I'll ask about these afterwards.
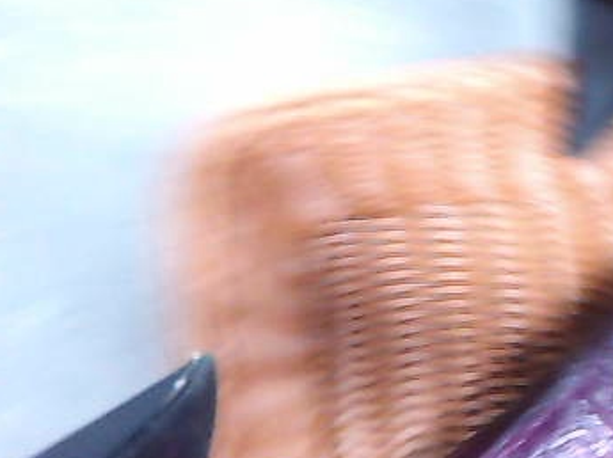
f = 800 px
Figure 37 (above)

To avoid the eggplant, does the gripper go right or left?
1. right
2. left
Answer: 2
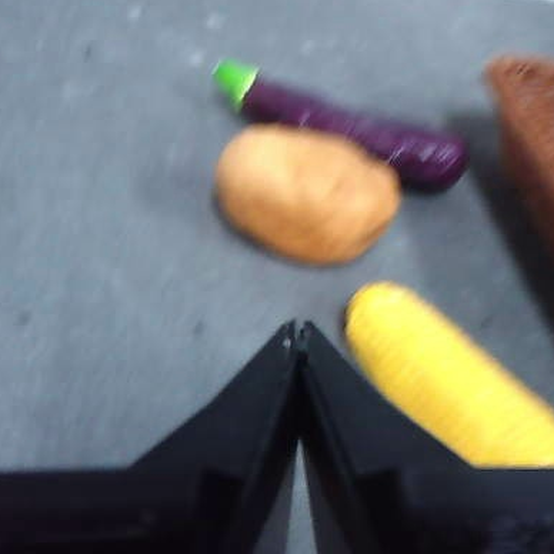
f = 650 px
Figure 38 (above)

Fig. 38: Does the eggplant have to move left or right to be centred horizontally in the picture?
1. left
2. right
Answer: 1
